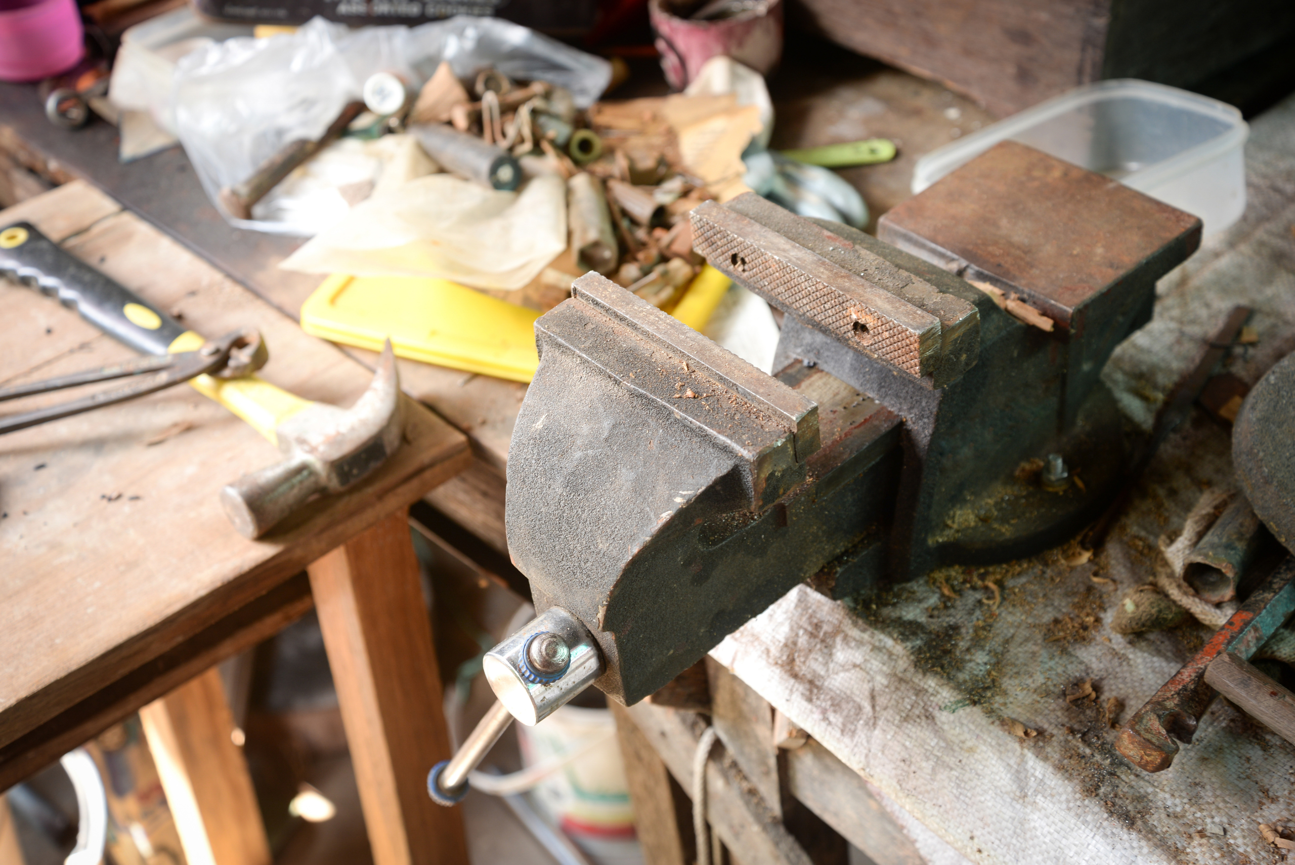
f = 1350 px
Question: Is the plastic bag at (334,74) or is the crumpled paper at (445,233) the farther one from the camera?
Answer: The plastic bag is farther.

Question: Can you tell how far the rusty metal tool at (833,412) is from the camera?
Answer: That's 61.8 cm.

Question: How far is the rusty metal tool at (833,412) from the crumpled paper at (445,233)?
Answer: It comes to 31.1 cm.

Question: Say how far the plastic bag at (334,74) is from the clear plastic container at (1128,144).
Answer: It comes to 56.4 cm.

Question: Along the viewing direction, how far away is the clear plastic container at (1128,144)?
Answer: 91.3 cm from the camera.

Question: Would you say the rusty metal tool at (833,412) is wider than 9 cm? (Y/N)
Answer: Y.

